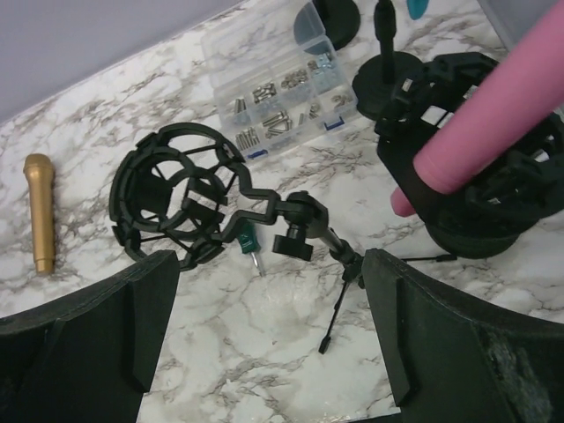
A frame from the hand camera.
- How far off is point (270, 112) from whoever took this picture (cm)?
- 54.7 cm.
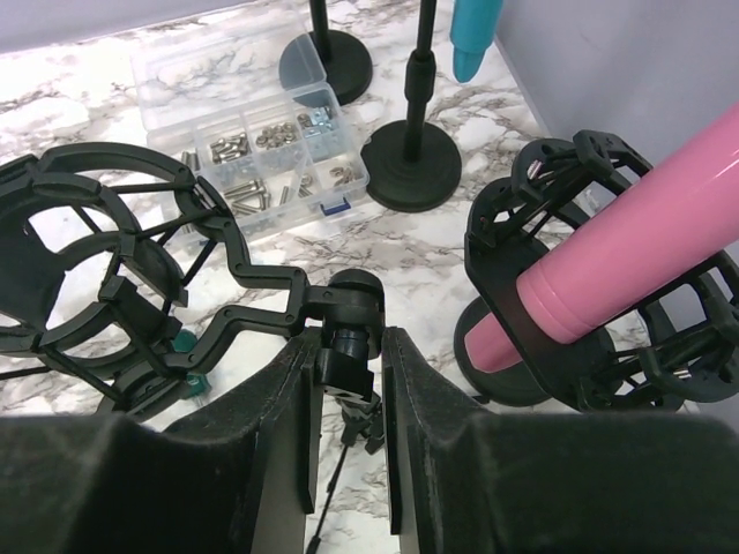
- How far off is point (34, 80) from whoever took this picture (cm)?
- 53.5 cm.
